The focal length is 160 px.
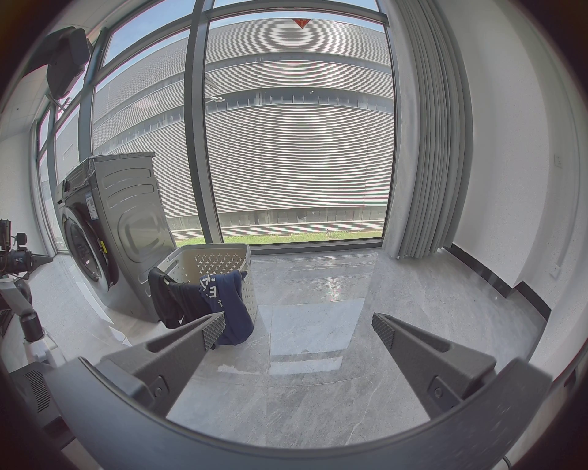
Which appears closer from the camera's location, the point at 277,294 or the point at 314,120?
the point at 277,294

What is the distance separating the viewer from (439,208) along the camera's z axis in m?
0.919

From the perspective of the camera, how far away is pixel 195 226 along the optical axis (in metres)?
1.212

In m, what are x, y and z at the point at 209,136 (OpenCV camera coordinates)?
(-0.609, -0.707, 0.952)

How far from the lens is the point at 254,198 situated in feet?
3.850

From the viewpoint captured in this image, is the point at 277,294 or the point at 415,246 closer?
the point at 277,294

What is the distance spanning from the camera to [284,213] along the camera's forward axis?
123.9cm

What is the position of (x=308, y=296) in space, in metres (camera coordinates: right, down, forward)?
(0.079, 0.340, 0.848)

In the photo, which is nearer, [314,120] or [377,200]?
[314,120]

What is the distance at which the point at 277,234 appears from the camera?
131.3cm

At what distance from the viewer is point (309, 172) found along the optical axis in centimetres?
111.6

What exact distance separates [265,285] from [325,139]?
1.065 m

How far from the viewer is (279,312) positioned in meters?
0.754

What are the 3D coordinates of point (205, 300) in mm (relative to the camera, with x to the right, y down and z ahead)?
(-302, 220, 474)

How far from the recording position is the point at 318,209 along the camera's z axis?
1.241 metres

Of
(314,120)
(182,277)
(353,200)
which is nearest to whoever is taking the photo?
(182,277)

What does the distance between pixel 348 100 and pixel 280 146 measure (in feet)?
1.997

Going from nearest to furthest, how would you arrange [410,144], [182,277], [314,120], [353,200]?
[182,277], [410,144], [314,120], [353,200]

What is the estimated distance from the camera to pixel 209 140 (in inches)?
37.99

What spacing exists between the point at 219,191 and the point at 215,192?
2.9cm

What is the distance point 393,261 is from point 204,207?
1.432 m

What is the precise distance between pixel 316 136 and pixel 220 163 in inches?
28.12

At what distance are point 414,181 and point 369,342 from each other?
973mm
